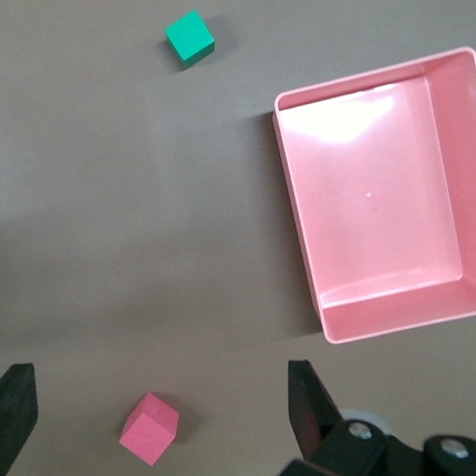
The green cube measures 2.0 inches across.
